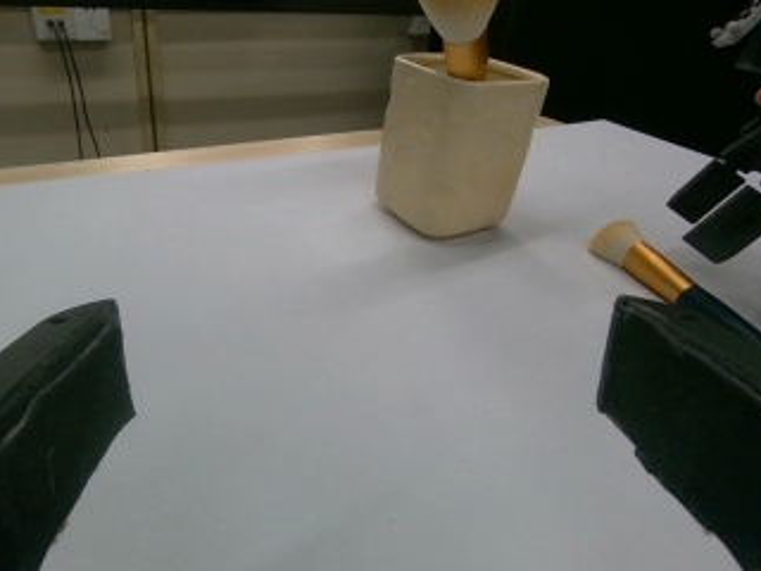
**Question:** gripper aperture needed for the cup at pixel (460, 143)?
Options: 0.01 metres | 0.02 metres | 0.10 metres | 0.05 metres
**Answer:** 0.10 metres

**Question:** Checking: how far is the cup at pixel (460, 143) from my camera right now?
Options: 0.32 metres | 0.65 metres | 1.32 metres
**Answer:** 0.32 metres

